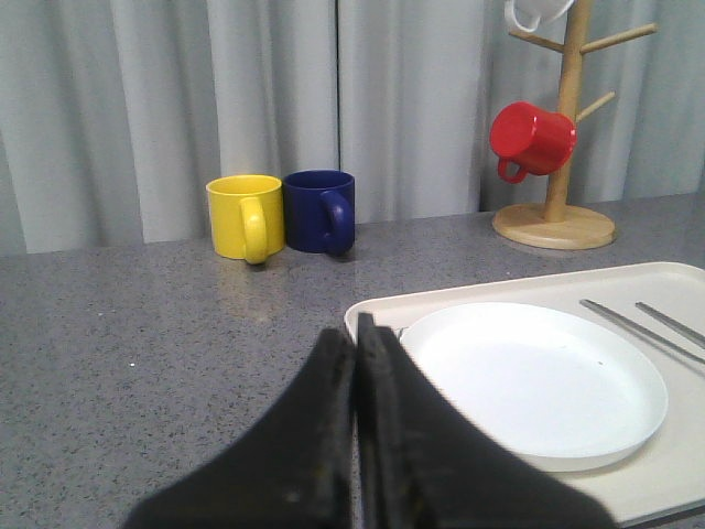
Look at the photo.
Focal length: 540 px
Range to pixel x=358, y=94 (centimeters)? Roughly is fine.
68 cm
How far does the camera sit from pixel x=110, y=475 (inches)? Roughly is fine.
13 in
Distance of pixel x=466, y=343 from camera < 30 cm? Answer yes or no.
no
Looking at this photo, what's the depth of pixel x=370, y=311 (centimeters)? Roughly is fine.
50 cm
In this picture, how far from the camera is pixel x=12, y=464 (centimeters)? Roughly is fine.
34 cm
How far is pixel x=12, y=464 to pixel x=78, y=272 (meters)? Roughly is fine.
0.30 m
